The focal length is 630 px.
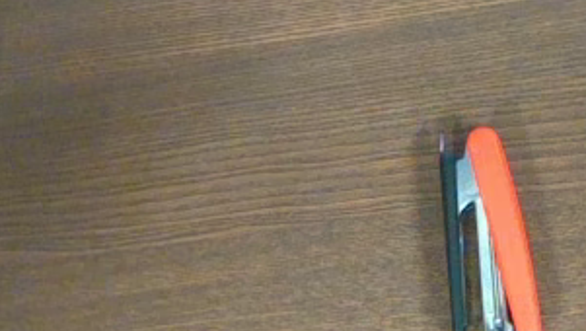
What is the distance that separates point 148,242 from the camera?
363 millimetres

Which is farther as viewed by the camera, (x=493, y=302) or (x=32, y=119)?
(x=32, y=119)

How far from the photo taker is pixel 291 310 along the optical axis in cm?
32.4

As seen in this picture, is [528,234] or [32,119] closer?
[528,234]

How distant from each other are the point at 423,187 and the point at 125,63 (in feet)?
0.639

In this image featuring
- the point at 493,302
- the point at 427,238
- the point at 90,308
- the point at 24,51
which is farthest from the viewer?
the point at 24,51

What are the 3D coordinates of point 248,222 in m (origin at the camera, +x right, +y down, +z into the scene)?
(-0.022, 0.031, 0.346)

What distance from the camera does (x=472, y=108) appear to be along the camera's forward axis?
0.319 meters

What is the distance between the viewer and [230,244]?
346 mm

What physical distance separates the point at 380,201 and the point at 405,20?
0.333 feet

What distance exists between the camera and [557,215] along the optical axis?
0.289 m

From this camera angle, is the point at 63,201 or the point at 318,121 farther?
the point at 63,201

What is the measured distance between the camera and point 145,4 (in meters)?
0.407

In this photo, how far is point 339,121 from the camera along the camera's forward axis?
34.3 cm

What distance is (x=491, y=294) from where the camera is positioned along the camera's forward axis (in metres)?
0.275

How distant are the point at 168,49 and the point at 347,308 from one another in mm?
186

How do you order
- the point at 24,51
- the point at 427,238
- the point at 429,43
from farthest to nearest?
the point at 24,51 → the point at 429,43 → the point at 427,238

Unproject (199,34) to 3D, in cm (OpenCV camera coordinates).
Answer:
(-5.1, -7.5, 38.9)

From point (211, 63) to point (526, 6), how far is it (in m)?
0.179

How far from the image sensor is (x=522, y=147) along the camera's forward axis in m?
0.304

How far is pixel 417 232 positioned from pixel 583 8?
0.476 ft

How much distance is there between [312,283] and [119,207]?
4.79 inches

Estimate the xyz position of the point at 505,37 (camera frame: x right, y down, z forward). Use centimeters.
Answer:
(11.2, -6.7, 32.3)
